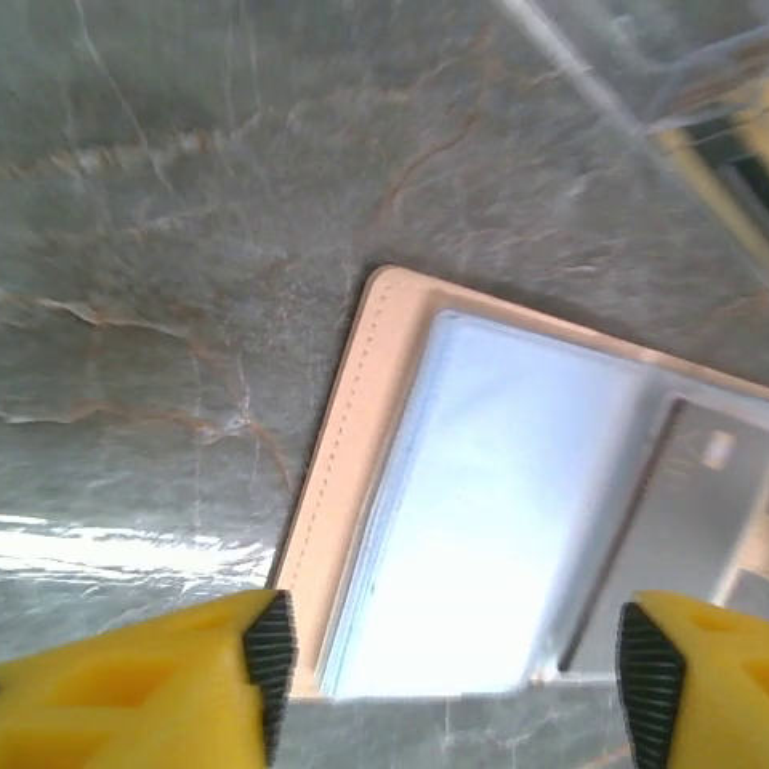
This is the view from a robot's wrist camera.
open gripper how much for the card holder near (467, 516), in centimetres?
roughly 10.2 cm

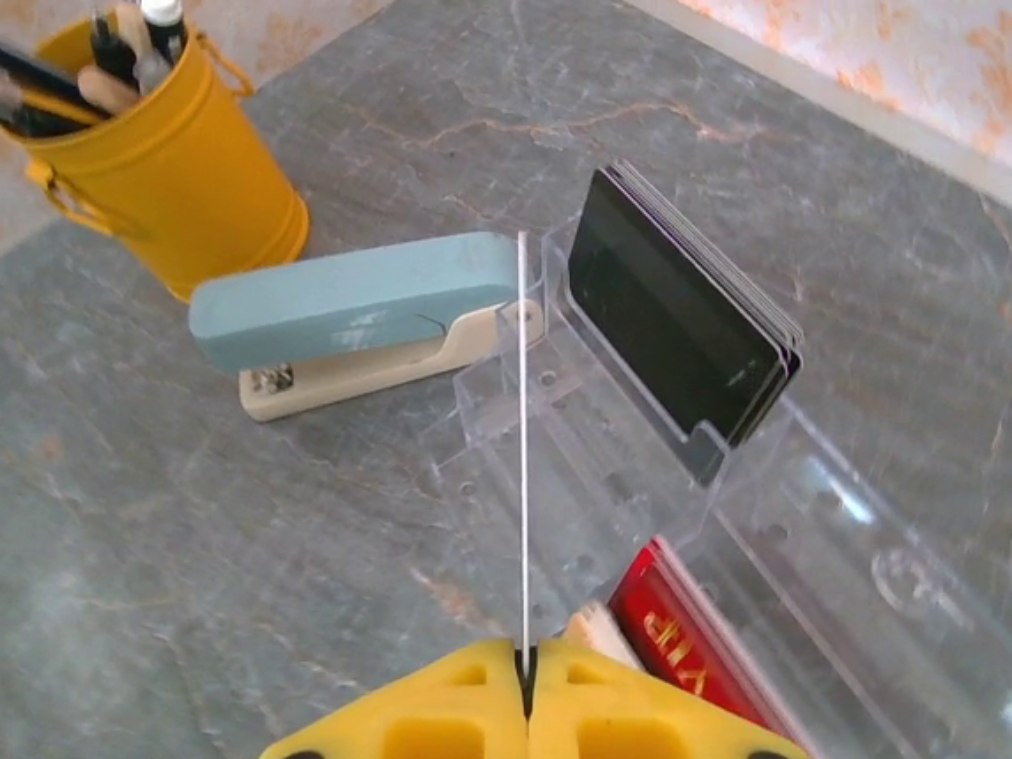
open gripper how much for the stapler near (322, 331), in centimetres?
roughly 6.5 cm

